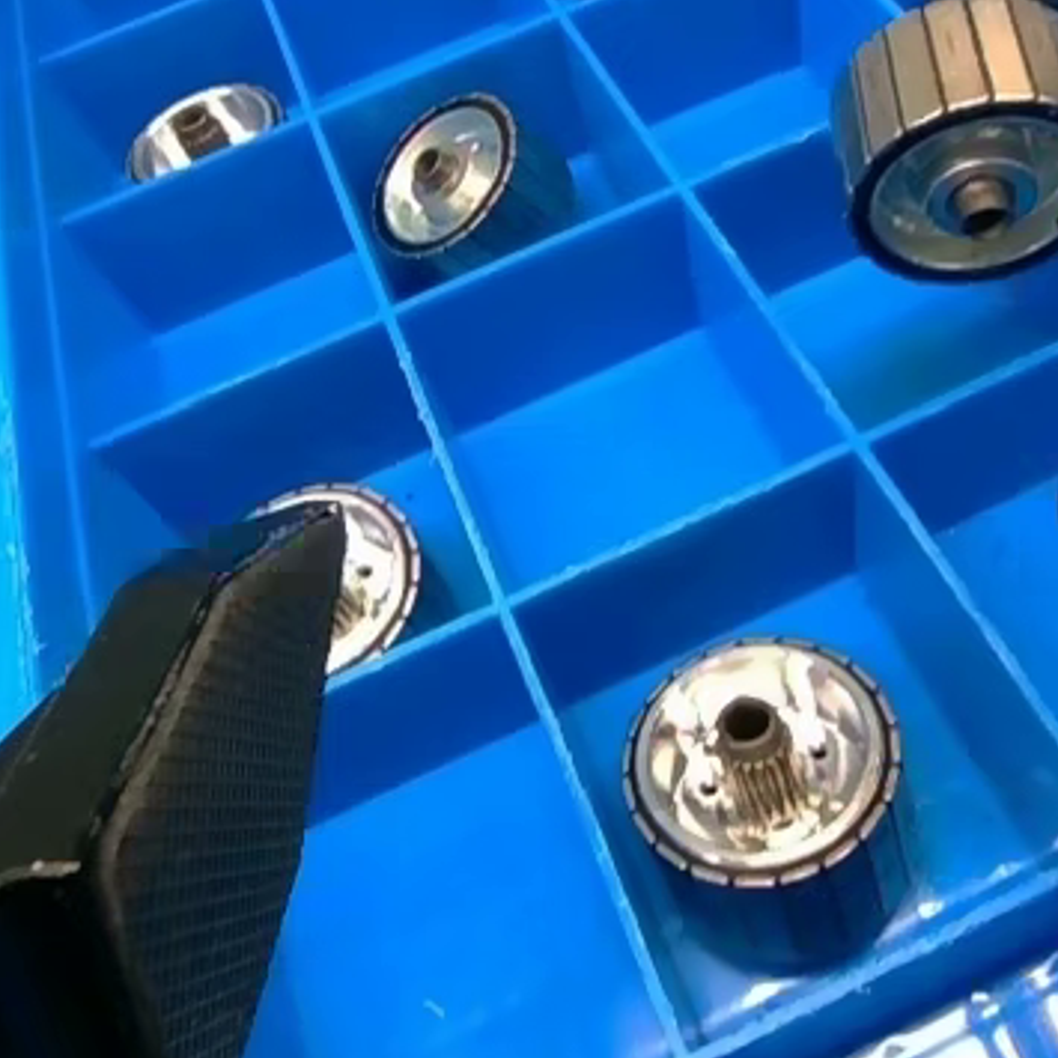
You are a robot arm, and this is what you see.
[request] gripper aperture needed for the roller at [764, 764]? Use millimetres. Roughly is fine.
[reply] 33 mm
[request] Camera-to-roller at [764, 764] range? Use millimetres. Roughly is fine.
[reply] 146 mm
